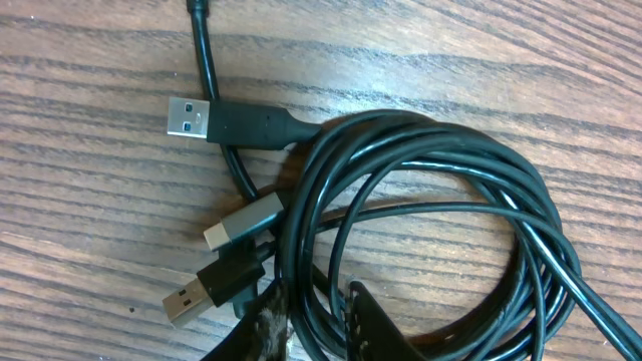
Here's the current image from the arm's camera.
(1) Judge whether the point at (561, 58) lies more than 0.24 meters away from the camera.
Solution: no
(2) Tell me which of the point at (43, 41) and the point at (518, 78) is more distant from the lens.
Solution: The point at (518, 78) lies farther out.
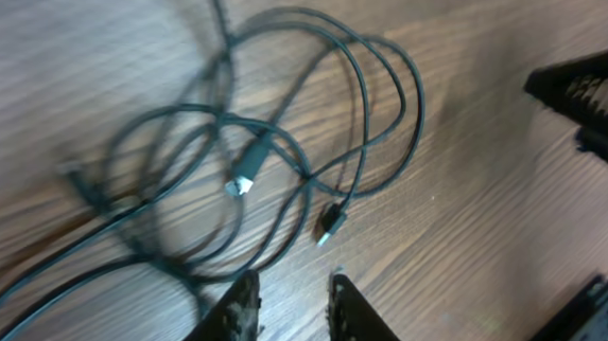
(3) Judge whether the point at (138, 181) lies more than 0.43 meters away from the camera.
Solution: no
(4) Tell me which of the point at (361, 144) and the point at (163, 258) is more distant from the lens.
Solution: The point at (361, 144) lies farther out.
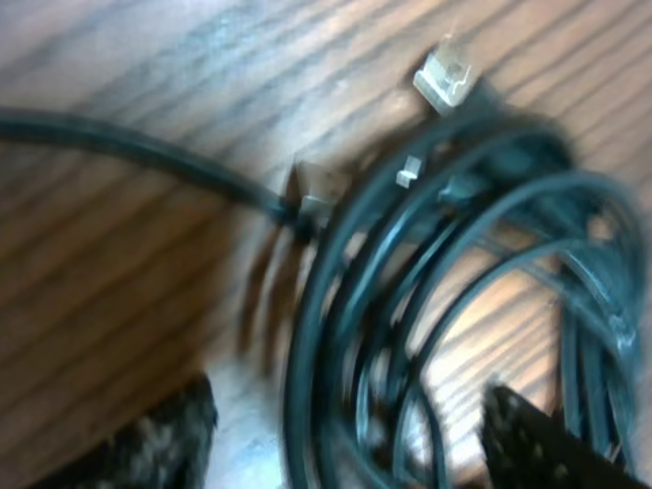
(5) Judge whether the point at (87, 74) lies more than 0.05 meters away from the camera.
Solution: yes
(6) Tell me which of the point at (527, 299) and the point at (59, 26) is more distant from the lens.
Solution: The point at (527, 299) lies farther out.
